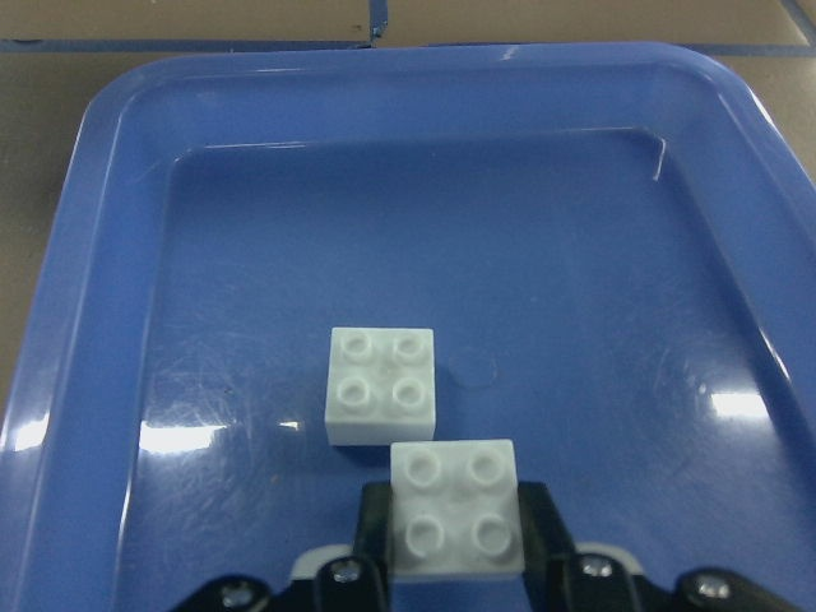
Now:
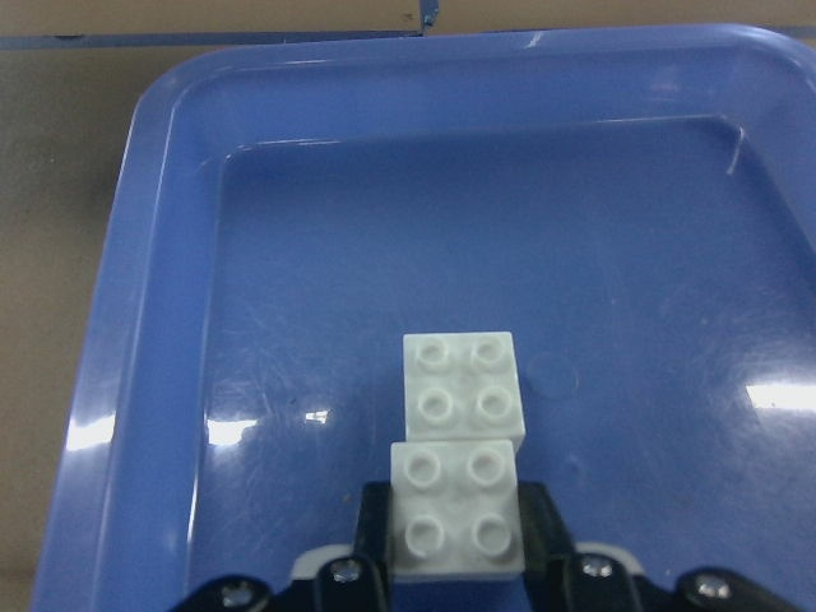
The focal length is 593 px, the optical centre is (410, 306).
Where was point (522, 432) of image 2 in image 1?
[432, 421]
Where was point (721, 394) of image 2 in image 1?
[627, 385]
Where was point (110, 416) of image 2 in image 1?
[46, 401]
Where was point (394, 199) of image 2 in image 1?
[334, 202]
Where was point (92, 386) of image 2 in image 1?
[30, 374]
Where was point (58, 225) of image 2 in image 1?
[9, 223]
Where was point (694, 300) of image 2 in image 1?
[608, 299]
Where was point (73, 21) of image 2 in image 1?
[32, 25]
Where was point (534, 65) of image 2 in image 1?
[468, 78]
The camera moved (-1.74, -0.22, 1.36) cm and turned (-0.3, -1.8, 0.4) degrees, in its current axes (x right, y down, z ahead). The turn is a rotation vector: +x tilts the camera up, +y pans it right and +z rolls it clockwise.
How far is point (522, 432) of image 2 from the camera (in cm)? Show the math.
Match in image 1: (432, 421)
Lens distortion: small
Without the rotation = (432, 421) rotated by (0.3, 1.8, -0.4) degrees = (451, 418)
Parallax in x = 451 − 522 = -71 px
Pixels from centre = 451 − 410 = 41 px
Depth = (focal length × move right − pixels from centre × move ahead) / parallax = (593 × (-1.74) − 41 × 1.36) / (-71) = (-1031.82 − 55.76) / (-71) = -1087.58 / (-71) = 15.3 cm
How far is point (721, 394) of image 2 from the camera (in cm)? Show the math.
Match in image 1: (627, 385)
Lens distortion: small
Without the rotation = (627, 385) rotated by (0.3, 1.8, -0.4) degrees = (649, 381)
Parallax in x = 649 − 721 = -72 px
Pixels from centre = 649 − 410 = 239 px
Depth = (focal length × move right − pixels from centre × move ahead) / parallax = (593 × (-1.74) − 239 × 1.36) / (-72) = (-1031.82 − 325.04) / (-72) = -1356.86 / (-72) = 18.8 cm
